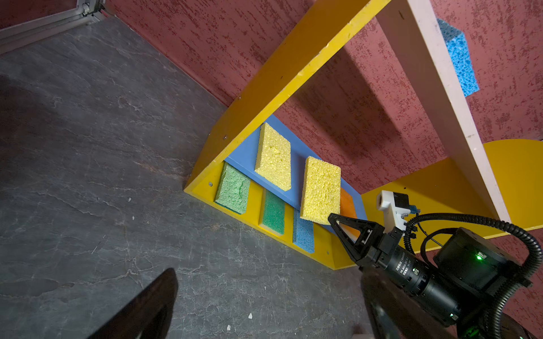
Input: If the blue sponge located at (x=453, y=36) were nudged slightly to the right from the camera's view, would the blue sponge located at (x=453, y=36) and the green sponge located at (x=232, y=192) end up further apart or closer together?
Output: Further apart.
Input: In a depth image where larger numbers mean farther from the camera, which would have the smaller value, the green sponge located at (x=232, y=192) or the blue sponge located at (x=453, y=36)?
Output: The blue sponge.
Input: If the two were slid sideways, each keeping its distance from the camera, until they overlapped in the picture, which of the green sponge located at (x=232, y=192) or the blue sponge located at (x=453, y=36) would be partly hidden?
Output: The green sponge.
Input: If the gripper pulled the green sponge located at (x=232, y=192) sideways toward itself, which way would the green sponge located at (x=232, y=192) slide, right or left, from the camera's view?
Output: Right.
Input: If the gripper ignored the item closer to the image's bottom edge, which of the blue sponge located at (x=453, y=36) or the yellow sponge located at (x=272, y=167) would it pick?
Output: The blue sponge.
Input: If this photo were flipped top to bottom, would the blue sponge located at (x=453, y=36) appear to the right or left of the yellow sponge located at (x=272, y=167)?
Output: Right.
